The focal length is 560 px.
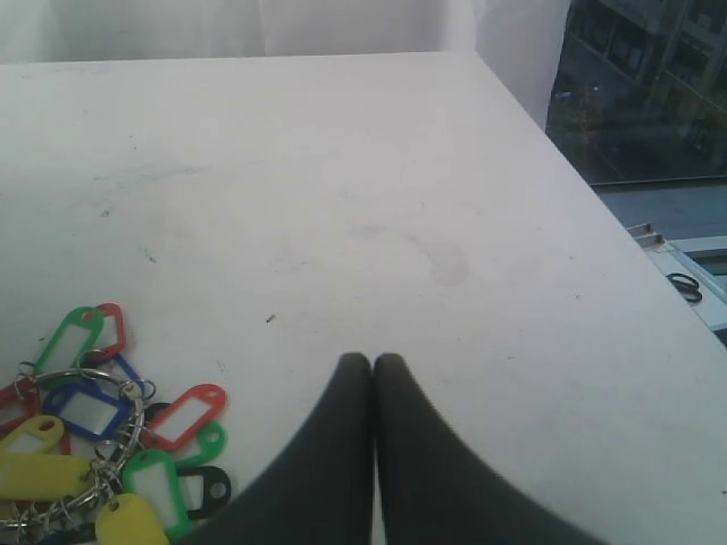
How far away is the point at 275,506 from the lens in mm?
67

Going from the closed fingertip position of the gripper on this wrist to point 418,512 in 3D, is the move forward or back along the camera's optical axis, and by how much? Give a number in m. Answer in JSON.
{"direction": "back", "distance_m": 0.056}

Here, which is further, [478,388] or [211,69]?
[211,69]

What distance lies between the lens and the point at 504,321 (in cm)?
34.6

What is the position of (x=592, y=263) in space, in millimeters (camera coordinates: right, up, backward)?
(160, -10, -392)

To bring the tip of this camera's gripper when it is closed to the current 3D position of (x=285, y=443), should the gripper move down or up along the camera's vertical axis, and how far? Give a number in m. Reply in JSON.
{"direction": "down", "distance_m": 0.062}

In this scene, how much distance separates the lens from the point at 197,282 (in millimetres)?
365

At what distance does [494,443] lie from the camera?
28.0cm

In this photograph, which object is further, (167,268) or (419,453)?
(167,268)

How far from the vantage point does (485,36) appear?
0.756m

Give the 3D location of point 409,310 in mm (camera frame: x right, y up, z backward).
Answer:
(30, -39, -351)

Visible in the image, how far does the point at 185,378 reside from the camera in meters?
0.305

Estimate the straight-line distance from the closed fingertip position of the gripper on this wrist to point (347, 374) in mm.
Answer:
18

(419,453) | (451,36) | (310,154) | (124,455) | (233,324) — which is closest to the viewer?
(419,453)

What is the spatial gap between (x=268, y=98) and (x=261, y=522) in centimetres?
55.9

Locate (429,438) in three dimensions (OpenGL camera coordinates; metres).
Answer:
(0.010, -0.028, -0.083)

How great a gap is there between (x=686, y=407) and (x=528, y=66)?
604 millimetres

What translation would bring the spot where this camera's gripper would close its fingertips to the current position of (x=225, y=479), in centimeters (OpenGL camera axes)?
(-6.5, -7.3, -14.0)

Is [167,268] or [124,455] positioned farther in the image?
[167,268]

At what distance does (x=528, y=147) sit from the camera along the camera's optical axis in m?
0.521

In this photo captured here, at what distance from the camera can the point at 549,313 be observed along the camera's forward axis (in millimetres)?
352

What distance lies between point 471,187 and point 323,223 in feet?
0.431

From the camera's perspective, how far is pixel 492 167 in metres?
0.490

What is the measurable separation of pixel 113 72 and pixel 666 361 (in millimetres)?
599

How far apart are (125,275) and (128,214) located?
7.1cm

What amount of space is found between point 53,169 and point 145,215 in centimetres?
11.0

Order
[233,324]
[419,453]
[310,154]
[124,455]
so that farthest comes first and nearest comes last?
[310,154], [233,324], [124,455], [419,453]
